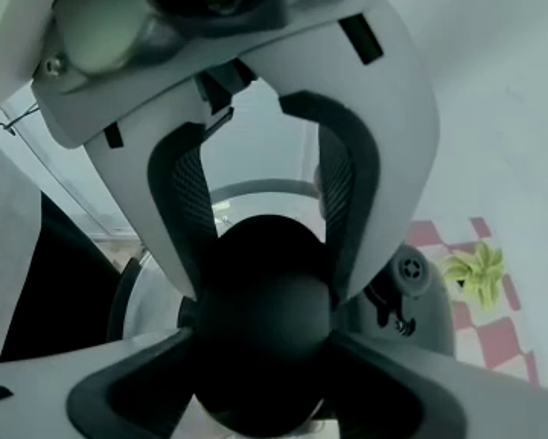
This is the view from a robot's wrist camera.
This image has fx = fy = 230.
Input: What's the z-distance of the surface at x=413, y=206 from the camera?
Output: About 8.4 centimeters.
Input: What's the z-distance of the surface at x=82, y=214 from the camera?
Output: About 94.9 centimeters.
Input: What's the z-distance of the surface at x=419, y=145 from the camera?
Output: About 7.0 centimeters.
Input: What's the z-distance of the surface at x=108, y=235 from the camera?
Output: About 109.6 centimeters.
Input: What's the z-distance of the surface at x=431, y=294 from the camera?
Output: About 11.4 centimeters.
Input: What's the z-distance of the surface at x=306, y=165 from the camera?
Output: About 81.5 centimeters.
